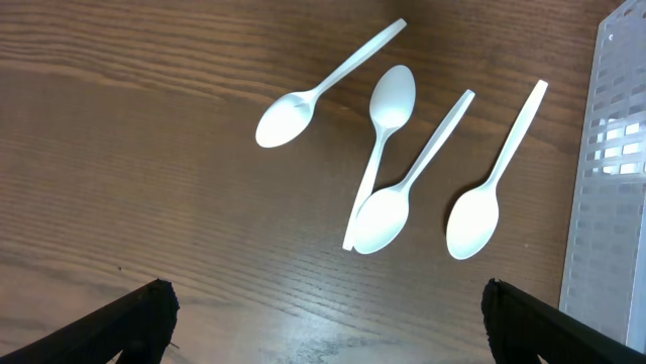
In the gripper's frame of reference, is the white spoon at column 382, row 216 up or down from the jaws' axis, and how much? The up/down offset of the white spoon at column 382, row 216 from the tool axis, in gripper coordinates, is 76 mm down.
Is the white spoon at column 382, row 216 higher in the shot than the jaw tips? Yes.
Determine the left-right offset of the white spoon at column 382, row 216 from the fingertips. Roughly 48 mm to the right for the white spoon at column 382, row 216.
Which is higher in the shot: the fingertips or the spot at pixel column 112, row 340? In the shot, the fingertips appear higher than the spot at pixel column 112, row 340.
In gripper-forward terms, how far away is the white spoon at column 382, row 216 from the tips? 166 mm or so.
